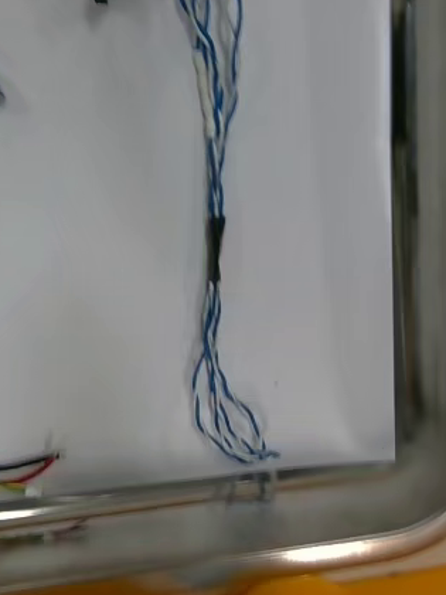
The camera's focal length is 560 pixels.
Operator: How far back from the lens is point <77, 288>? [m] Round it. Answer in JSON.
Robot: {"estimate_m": 0.17}
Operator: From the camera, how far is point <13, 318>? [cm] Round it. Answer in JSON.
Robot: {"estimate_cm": 17}
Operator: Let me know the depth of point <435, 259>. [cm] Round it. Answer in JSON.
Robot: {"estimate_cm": 17}
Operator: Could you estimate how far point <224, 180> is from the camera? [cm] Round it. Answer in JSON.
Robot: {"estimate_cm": 17}
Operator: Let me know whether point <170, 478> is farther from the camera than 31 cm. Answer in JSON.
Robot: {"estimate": false}
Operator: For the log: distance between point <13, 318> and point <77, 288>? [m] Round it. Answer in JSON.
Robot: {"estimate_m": 0.02}
